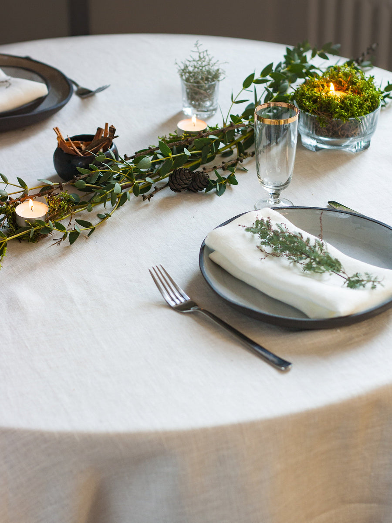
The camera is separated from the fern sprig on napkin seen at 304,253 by 100.4 centimeters.
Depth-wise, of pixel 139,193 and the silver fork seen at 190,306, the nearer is the silver fork seen at 190,306.
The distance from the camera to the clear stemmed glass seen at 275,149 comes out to 112.8 centimeters.
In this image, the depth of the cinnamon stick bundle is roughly 125.2 centimeters.
